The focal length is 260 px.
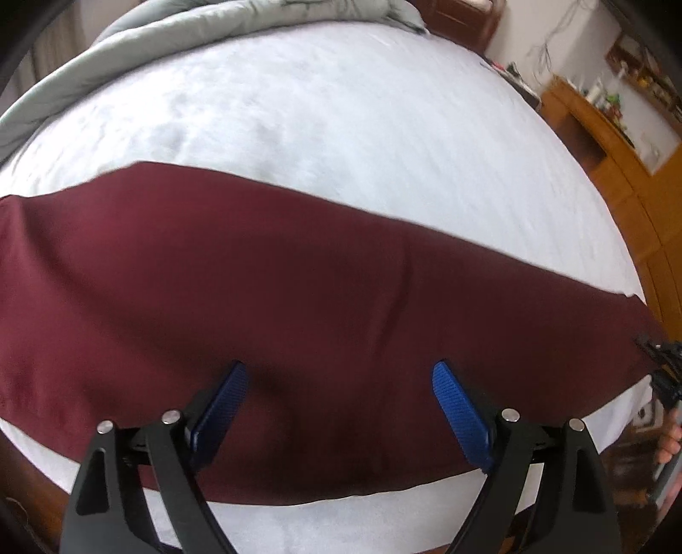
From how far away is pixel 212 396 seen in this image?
79 mm

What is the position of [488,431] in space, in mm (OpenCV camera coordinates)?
(46, 44, 62)

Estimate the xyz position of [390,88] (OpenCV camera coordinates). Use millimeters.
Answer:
(76, -296, 296)

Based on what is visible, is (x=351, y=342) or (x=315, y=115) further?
(x=315, y=115)

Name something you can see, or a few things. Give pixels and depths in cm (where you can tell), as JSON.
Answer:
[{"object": "grey quilt", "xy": [169, 47]}, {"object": "wooden cabinet", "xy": [597, 139]}, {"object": "white bed", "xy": [341, 107], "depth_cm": 24.4}]

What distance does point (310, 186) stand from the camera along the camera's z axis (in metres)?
0.187

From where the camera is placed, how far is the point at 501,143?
28.0cm

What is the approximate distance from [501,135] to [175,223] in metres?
0.434

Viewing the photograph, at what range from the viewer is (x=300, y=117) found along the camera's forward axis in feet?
0.735

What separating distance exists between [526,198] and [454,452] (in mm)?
276

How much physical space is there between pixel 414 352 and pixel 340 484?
0.087m

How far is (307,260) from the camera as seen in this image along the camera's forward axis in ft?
0.509

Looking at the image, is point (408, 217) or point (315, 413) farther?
point (408, 217)

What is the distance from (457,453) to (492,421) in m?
0.080

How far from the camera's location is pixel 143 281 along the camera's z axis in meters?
0.128

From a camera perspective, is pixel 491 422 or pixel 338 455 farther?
pixel 338 455

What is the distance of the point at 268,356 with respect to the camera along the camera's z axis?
0.130 m

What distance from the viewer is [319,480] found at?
11.0cm
